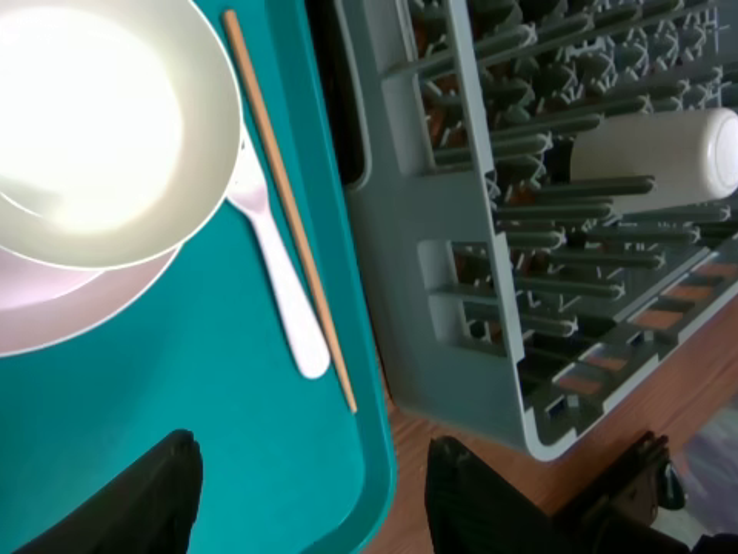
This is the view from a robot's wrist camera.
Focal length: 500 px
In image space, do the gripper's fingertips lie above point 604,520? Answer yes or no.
yes
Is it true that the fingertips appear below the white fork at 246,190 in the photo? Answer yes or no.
yes
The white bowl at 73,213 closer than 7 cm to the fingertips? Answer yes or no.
no
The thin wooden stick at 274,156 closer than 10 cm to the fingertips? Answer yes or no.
no
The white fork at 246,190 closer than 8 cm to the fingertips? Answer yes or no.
no
